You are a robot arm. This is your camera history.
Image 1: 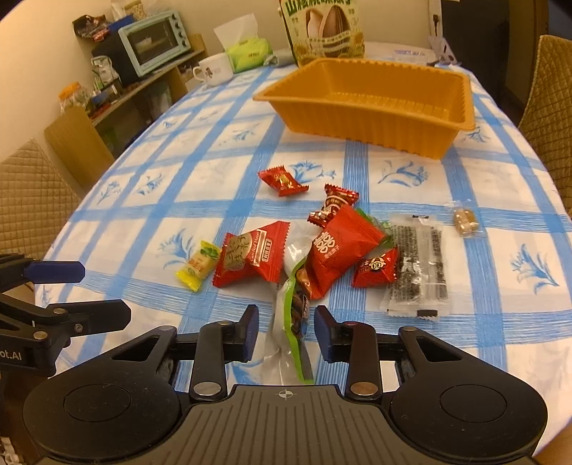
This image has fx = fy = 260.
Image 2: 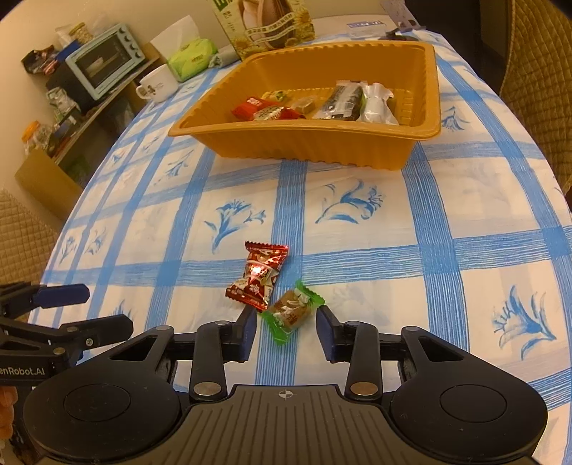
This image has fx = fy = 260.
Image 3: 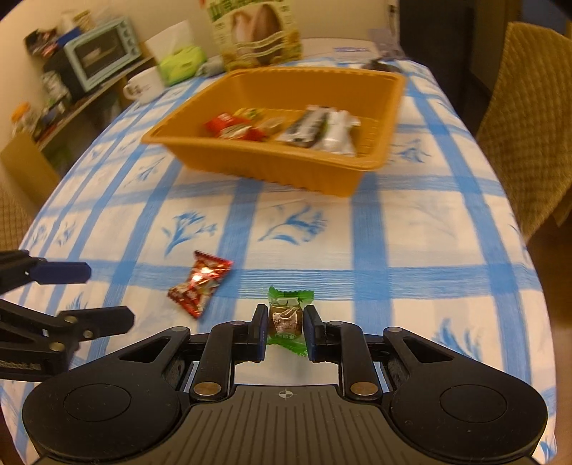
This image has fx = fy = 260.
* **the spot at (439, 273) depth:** 18.6 cm
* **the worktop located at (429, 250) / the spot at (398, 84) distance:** 19.9 cm
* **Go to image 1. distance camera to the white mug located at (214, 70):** 59.3 cm
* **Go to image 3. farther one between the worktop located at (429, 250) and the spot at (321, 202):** the spot at (321, 202)
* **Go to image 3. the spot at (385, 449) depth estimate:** 3.7 cm
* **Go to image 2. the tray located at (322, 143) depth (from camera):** 21.8 cm
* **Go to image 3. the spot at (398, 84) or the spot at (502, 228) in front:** the spot at (502, 228)
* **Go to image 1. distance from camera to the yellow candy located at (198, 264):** 23.3 cm
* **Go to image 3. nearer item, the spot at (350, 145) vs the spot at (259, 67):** the spot at (350, 145)
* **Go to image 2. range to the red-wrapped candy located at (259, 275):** 19.3 cm
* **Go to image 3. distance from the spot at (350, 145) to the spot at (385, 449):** 26.5 cm
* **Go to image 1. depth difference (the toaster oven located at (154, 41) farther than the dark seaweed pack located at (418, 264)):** 77.9 cm
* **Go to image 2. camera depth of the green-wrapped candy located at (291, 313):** 17.1 cm
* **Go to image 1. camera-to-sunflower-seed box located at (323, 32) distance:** 50.0 cm
